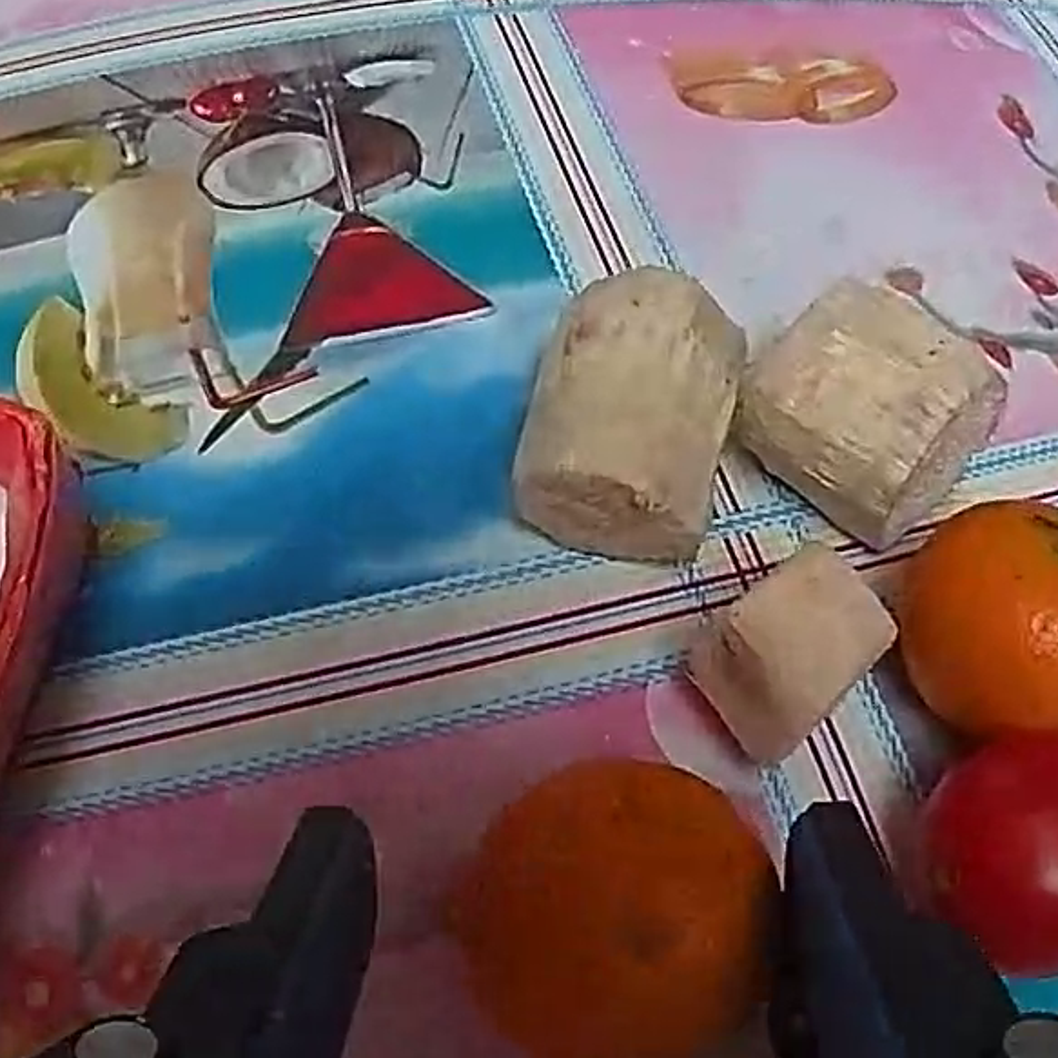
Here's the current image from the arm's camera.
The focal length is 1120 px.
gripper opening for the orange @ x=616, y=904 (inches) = 1.4
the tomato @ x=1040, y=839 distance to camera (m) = 0.122
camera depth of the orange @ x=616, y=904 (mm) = 109
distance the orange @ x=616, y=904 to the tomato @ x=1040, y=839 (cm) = 5.3
